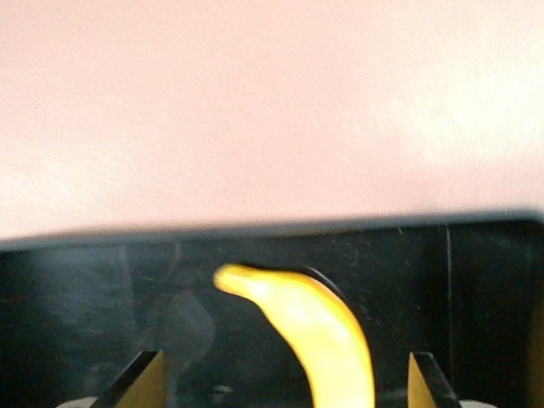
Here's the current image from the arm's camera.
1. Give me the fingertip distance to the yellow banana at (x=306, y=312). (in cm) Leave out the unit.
7.0
